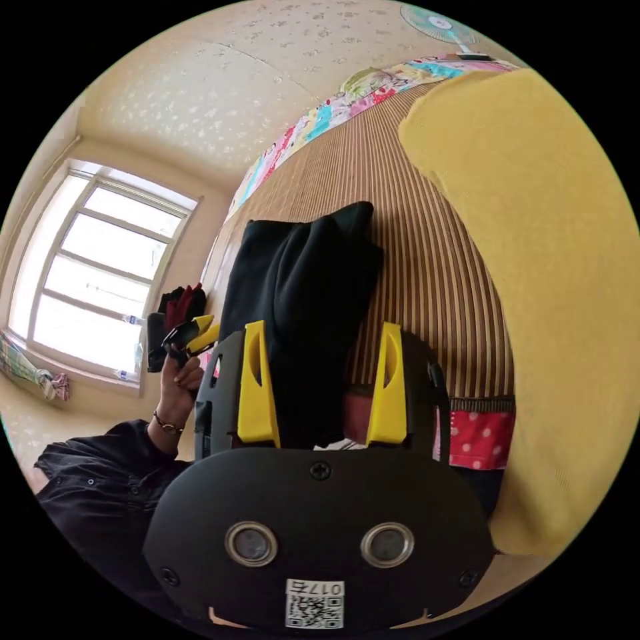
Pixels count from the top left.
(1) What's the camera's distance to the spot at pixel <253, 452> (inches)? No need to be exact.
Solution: 2
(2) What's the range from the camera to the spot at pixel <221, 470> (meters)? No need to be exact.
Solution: 0.04
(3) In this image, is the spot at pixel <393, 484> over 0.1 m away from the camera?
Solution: No.
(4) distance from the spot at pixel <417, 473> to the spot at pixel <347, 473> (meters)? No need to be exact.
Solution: 0.02
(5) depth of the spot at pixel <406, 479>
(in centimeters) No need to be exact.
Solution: 4
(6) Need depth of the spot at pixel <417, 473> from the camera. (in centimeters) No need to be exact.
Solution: 4
